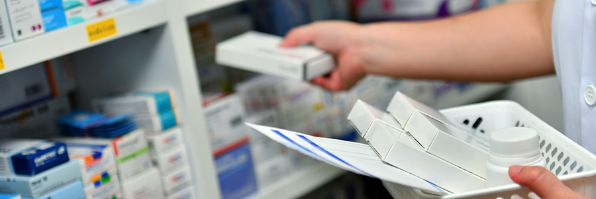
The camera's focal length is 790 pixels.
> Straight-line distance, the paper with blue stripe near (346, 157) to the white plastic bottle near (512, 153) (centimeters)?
Looks like 14 centimeters.
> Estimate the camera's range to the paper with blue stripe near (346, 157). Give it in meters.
Looks like 0.66 meters.
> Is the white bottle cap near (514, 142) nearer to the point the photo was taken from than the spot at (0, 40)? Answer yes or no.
Yes
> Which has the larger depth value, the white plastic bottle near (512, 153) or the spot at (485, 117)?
The spot at (485, 117) is further away.
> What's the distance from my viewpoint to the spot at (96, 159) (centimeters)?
Roughly 95 centimeters from the viewpoint.
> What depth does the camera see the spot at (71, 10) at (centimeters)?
About 92 centimeters.
